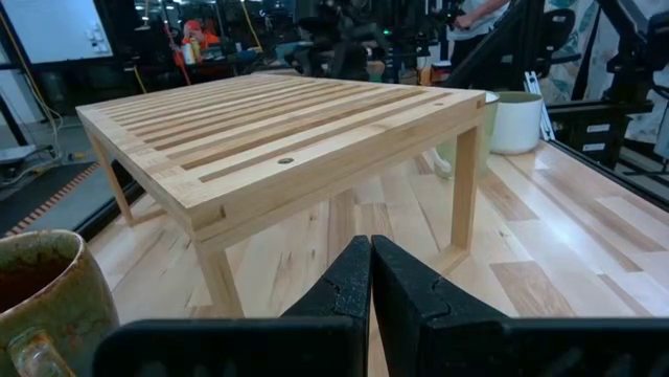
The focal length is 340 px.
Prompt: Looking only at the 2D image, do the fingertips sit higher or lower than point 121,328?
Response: higher

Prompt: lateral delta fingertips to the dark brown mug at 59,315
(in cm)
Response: 17.3 centimetres to the left

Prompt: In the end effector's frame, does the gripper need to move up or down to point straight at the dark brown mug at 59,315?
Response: down

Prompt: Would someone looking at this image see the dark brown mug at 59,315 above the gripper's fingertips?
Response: no

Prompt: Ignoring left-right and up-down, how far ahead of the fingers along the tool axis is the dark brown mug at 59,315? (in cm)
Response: about 6.2 centimetres

